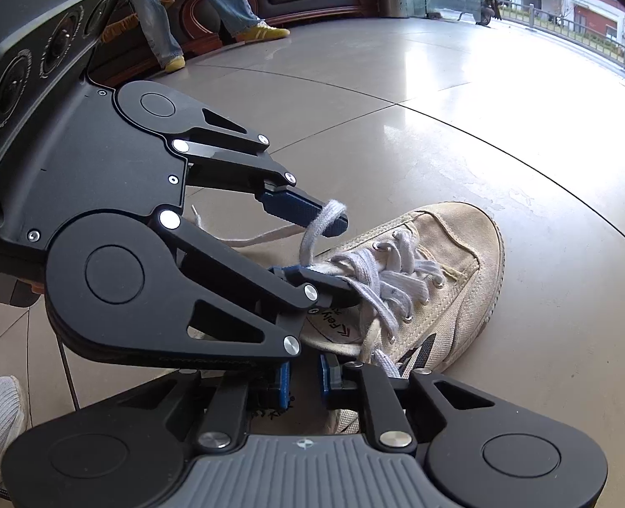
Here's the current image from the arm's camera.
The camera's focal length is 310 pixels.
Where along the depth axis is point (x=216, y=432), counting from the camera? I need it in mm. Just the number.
57
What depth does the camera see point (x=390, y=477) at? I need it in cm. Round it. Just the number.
4
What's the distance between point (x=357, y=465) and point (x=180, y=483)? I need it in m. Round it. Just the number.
0.03
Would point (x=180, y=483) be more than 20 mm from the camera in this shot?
Yes.
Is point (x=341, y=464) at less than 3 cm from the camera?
No.
